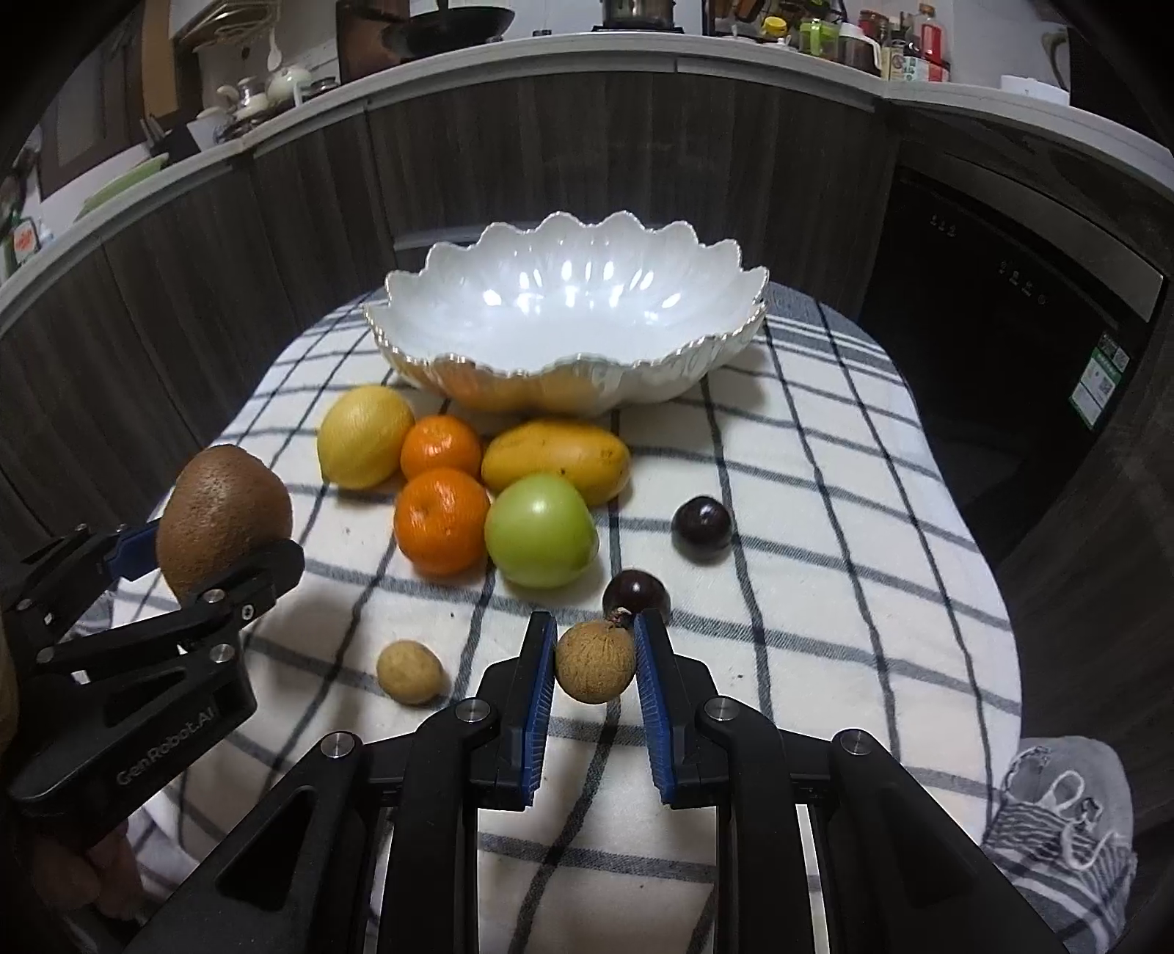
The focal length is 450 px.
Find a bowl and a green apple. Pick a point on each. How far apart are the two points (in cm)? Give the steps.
Bowl: at (564, 316), depth ~ 36.2 cm
Green apple: at (540, 528), depth ~ 17.5 cm
Gap in the image plane ~ 17.0 cm
Depth gap = 36.2 - 17.5 = 18.7 cm
Total distance = sqrt(gap in the image plane**2 + depth gap**2) = sqrt(17.0**2 + 18.7**2) = 25.3 cm
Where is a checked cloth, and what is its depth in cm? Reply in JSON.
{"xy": [853, 604], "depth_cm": 18.8}
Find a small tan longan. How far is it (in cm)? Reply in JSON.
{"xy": [409, 674], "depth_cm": 15.4}
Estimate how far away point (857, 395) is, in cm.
29.5
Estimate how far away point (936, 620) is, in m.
0.177
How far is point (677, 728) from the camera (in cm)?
6.9
